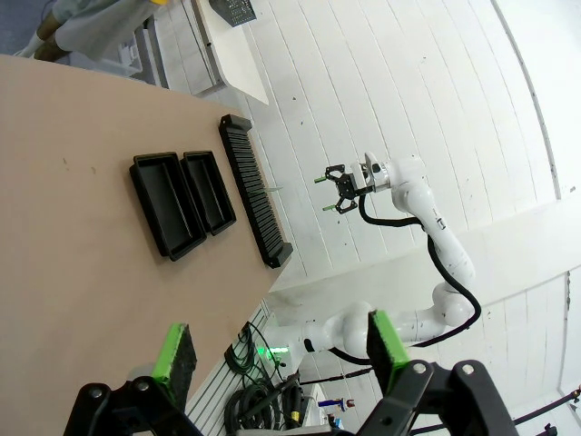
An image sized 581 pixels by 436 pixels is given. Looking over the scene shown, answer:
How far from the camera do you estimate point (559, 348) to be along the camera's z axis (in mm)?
1879

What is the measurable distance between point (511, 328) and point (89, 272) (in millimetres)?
2581

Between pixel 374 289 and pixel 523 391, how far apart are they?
68.29 inches

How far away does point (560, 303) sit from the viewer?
1832mm

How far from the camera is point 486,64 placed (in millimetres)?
1757

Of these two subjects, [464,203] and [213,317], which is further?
[464,203]

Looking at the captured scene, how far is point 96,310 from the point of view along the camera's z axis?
37.6cm

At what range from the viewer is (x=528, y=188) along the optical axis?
5.927ft

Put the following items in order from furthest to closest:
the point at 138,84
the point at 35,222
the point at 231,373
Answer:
the point at 231,373 > the point at 138,84 > the point at 35,222

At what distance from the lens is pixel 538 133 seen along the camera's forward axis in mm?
1731

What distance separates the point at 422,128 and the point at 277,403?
1.77 metres

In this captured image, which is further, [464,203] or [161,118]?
[464,203]

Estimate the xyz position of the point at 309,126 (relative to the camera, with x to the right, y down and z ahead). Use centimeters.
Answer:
(12.7, -62.6, 209.2)

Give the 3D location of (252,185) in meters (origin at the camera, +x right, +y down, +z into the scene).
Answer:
(-0.115, -0.113, 1.012)

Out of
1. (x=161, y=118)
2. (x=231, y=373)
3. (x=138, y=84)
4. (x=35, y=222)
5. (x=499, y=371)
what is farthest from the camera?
(x=499, y=371)

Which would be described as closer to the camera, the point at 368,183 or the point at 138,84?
the point at 138,84

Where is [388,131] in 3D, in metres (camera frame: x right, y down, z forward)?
(0.634, -0.581, 1.982)

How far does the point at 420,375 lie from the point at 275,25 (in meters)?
2.41

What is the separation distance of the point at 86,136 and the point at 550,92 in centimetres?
257.3

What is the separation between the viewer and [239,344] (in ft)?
3.20

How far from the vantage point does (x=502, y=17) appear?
163.5 centimetres

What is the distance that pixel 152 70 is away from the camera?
83.45 inches

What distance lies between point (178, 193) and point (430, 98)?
1846 mm
